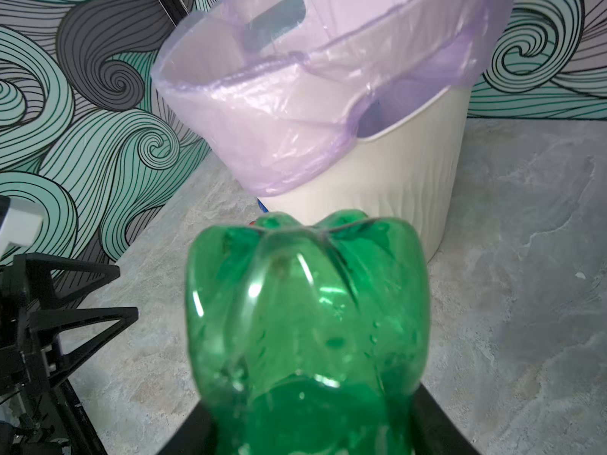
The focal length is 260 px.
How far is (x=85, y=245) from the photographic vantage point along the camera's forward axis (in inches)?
24.76

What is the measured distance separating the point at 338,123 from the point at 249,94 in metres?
0.049

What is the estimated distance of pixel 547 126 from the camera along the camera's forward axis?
38.5cm

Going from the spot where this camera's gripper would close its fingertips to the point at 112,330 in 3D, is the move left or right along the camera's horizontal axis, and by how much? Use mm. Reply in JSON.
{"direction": "left", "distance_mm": 191}

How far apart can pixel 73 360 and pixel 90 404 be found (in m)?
0.295

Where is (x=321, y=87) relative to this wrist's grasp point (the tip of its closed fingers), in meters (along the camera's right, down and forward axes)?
(0.006, -0.114, 0.031)

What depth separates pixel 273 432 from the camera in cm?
6.2

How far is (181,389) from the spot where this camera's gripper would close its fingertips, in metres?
0.390

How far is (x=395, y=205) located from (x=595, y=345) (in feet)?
0.809

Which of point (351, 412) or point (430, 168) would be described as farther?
point (430, 168)

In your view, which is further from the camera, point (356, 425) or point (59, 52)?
point (59, 52)

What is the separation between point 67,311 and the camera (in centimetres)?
23.3

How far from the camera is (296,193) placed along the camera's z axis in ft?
0.643

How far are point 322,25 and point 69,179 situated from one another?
60.8cm

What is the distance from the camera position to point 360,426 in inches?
2.49

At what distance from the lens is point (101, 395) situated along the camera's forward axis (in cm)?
44.3

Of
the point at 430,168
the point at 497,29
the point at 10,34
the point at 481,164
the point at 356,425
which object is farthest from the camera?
the point at 10,34

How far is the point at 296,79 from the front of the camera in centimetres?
12.4

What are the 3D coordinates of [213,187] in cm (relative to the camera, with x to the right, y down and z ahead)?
(-22.3, -9.3, 65.1)

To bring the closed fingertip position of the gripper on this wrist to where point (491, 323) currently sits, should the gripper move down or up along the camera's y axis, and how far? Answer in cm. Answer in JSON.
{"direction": "down", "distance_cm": 5.4}

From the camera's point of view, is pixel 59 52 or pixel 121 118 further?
pixel 121 118

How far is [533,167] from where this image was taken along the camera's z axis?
1.184 ft

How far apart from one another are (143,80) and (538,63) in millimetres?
803

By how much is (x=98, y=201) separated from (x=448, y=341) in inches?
29.68

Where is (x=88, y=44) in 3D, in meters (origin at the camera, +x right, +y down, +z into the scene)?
(-0.447, -0.359, 0.552)

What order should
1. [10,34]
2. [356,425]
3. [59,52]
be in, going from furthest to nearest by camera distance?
[59,52], [10,34], [356,425]

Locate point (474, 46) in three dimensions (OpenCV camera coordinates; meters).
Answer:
(0.102, -0.101, 0.146)
